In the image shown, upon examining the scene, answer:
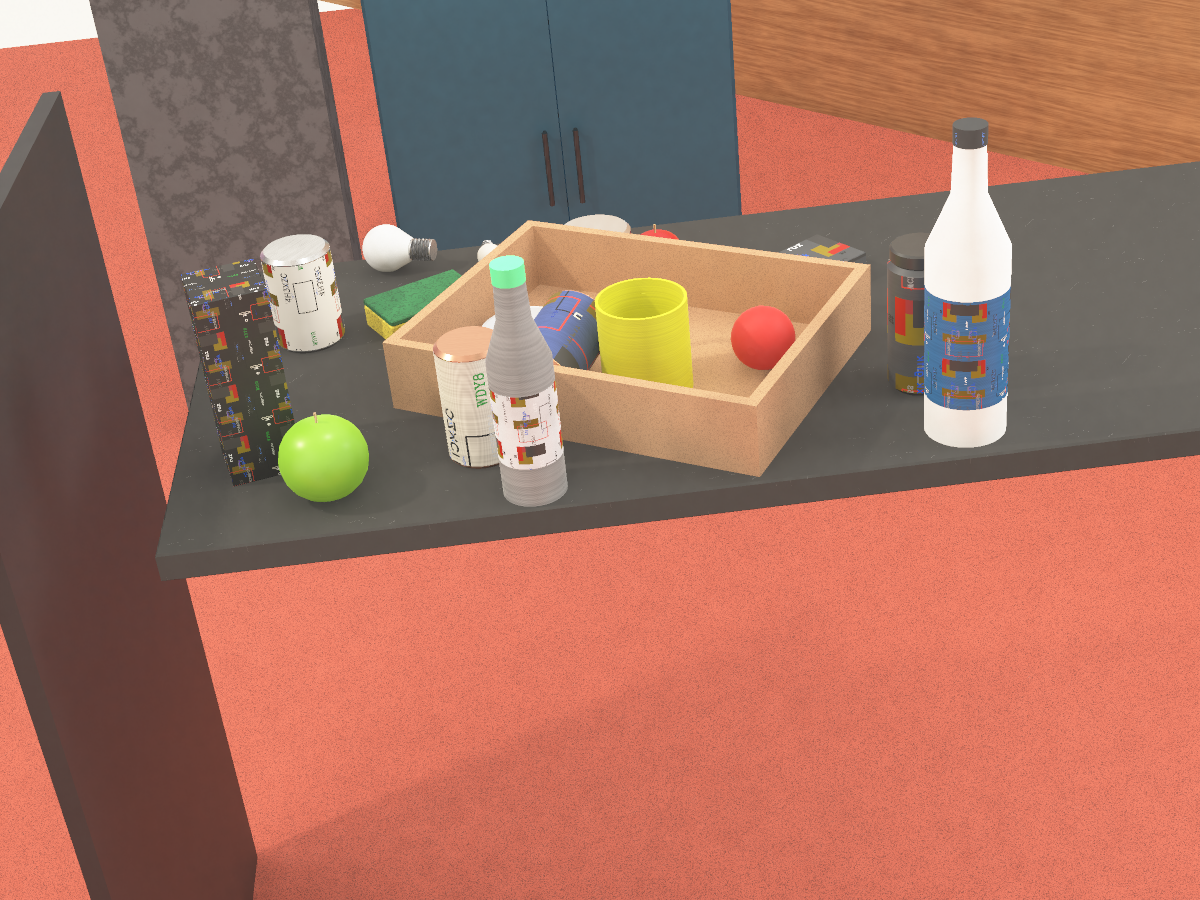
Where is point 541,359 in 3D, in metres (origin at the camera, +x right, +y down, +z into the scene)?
(-0.051, -0.079, 1.568)

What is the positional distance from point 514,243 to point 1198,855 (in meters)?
1.296

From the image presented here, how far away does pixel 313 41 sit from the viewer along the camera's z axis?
326.0cm

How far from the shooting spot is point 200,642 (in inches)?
94.26

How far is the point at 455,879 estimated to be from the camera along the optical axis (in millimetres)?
2535

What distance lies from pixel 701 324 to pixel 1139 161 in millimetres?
2722

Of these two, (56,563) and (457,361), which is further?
(56,563)

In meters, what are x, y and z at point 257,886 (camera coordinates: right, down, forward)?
(-0.489, 0.623, 2.558)

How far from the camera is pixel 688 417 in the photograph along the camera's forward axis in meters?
1.645

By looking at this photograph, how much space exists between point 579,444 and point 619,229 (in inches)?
16.30

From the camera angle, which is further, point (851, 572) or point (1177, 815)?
point (851, 572)

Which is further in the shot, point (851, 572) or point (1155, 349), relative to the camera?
point (851, 572)

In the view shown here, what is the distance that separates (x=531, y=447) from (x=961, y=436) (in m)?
0.396

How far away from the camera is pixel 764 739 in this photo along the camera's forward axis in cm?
273.0

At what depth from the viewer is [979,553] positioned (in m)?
3.090

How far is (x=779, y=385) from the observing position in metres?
1.647

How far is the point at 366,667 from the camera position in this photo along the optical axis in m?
2.971
